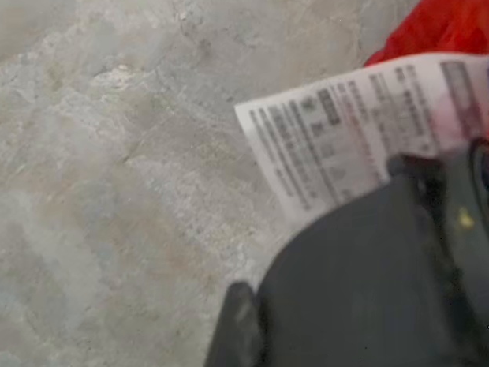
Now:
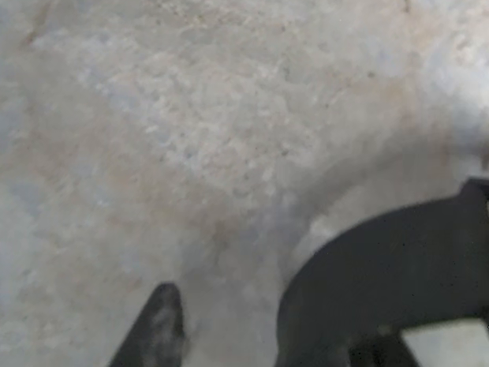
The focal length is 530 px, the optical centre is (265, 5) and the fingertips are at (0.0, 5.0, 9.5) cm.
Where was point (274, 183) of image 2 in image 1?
[243, 252]
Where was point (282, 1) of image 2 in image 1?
[256, 149]
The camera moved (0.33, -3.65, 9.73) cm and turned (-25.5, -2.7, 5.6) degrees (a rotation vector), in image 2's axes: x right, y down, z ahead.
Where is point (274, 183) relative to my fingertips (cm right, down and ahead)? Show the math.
Match in image 1: (243, 252)
Lens distortion: small, but non-square pixels can throw off triangulation
Estimated depth ≈ 9.4 cm
Right of the camera ≈ 0.2 cm
Down from the camera ≈ 3.0 cm
From the fingertips = (right, down, depth) − fingertips = (0.2, 3.0, 9.4) − (0.0, 5.0, 9.5) = (0.2, -2.0, -0.1) cm
Between the fingers? no
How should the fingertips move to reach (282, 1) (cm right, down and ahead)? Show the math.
Match in image 1: (256, 149)
Lens distortion: small, but non-square pixels can throw off triangulation
Estimated depth ≈ 8.8 cm
Right of the camera = (x − centre x) × depth ÷ focal length = (282 − 265) × 8.8 ÷ 530 = 0.3 cm
Down from the camera = (y − centre y) × depth ÷ focal length = (1 − 5) × 8.8 ÷ 530 = -0.1 cm
From the fingertips = (right, down, depth) − fingertips = (0.3, -0.1, 8.8) − (0.0, 5.0, 9.5) = (0.3, -5.1, -0.7) cm
Between the fingers? no
